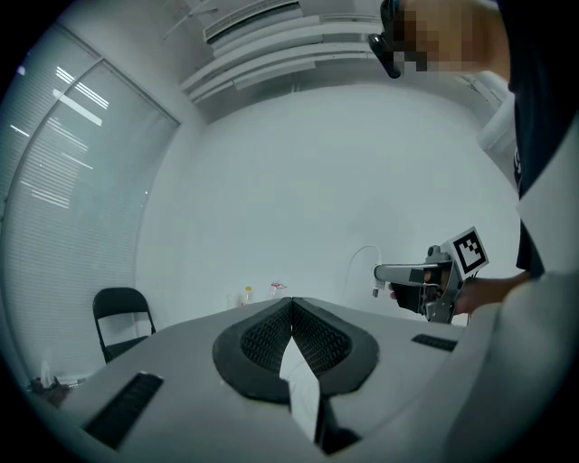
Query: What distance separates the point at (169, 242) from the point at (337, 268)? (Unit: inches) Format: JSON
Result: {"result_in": 52}
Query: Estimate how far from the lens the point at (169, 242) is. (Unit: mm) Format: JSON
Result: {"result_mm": 965}
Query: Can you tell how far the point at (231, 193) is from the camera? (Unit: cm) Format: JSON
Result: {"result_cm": 86}
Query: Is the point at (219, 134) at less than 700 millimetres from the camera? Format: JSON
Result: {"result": false}
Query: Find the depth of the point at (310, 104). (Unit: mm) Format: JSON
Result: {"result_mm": 870}
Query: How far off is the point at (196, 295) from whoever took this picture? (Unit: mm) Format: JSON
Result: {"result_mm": 767}
